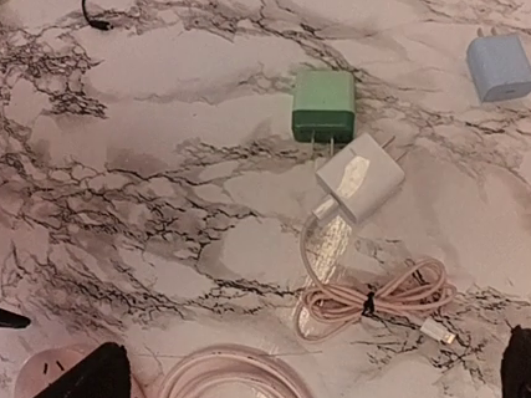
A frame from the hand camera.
Is the white adapter at (362, 175) positioned to the right of the end effector?
yes
From the white adapter at (362, 175) to the green plug adapter at (323, 106): what is the 3D move in camera-relative left/right, up/down and forward/back? Use cm.
left 2.3 cm; up 4.5 cm; forward 1.8 cm
